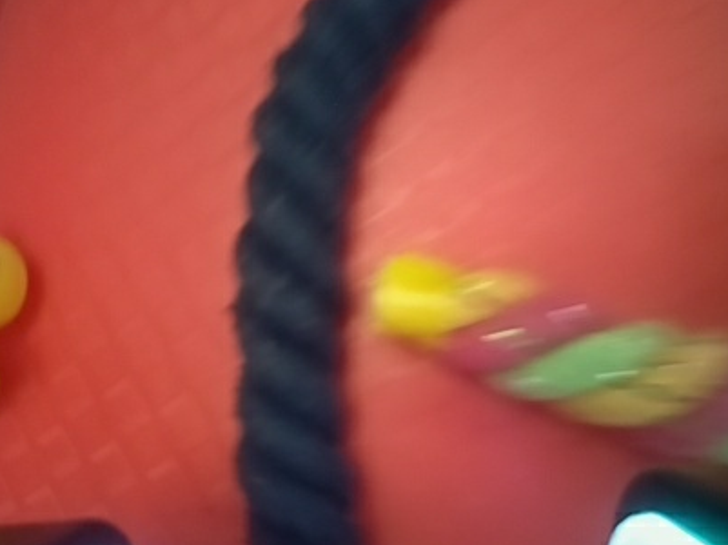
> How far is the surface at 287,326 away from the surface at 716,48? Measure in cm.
About 9 centimetres apart.
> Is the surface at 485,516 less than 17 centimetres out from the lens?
Yes
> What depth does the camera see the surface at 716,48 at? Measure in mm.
Roughly 102 millimetres from the viewpoint.
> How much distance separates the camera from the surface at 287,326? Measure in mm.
Maybe 97 millimetres.
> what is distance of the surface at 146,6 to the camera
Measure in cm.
The camera is 12 centimetres from the surface at 146,6.
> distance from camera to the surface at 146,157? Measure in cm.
It's 11 centimetres away.
